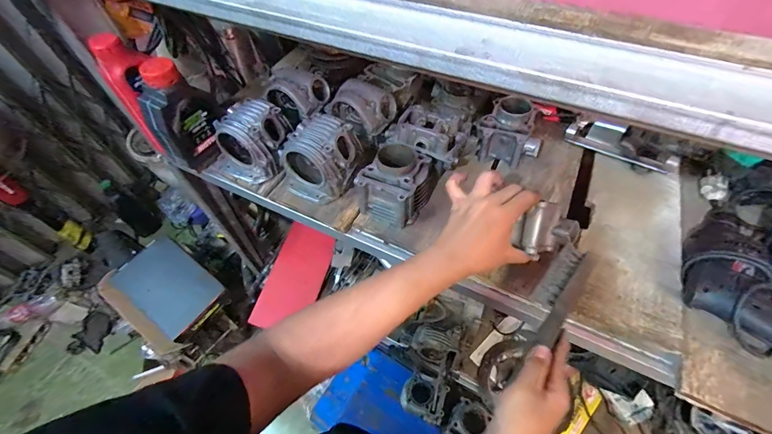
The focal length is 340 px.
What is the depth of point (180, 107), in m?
0.611
